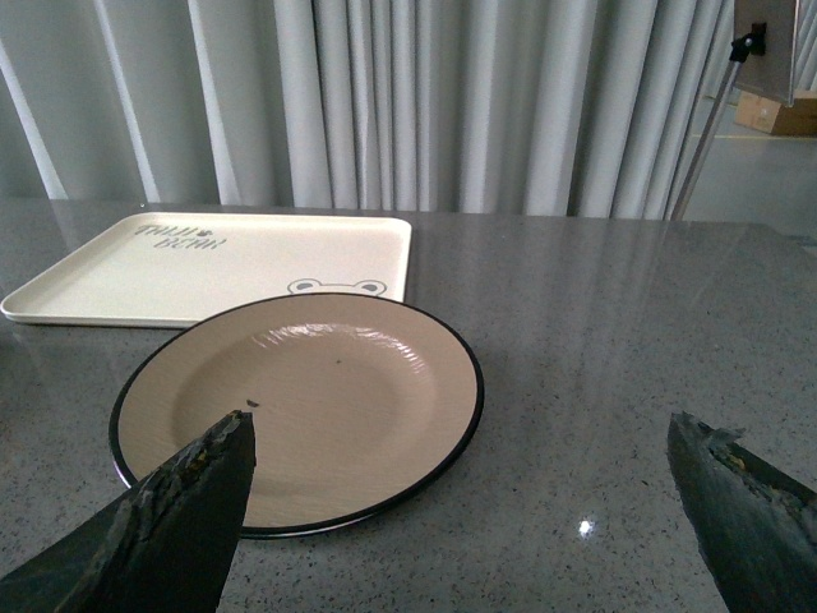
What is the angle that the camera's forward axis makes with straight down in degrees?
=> 60
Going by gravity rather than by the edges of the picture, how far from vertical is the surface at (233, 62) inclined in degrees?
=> 1
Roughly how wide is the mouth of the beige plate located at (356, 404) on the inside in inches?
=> 7.9
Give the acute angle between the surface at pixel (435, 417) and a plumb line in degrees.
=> 60
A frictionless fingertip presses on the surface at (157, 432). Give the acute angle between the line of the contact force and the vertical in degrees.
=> 28
